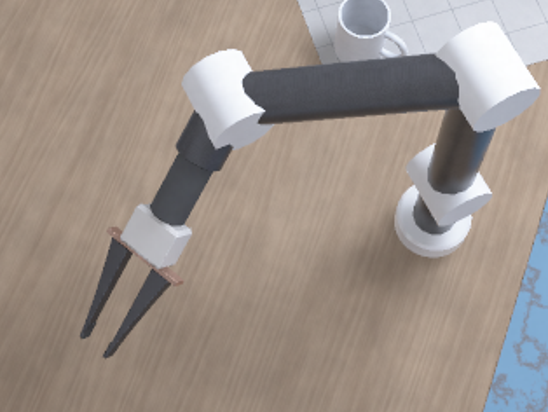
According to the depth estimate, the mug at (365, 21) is 1.64 m from the camera.
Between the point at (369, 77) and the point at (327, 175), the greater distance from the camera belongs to the point at (327, 175).
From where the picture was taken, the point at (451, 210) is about 1.38 m away.
